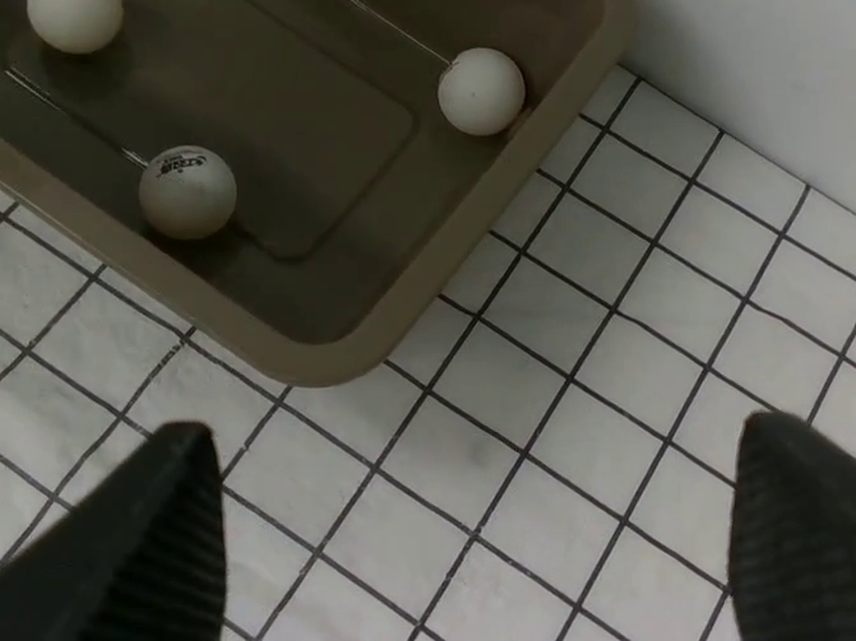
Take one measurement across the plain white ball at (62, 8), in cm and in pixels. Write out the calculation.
True size ~ 4.1 cm
Edges: (27, 8), (123, 8)
Size in pixels = 123 - 27 = 96 px
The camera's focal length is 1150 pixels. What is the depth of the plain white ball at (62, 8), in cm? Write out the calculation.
Depth = focal length * true size / size in pixels = 1150 * 4.1 / 96 = 49.1 cm
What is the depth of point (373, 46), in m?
0.562
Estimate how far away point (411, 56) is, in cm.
56.3
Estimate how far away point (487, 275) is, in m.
0.517
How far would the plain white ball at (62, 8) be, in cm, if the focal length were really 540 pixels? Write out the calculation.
Depth = focal length * true size / size in pixels = 540 * 4.1 / 96 = 23.1 cm
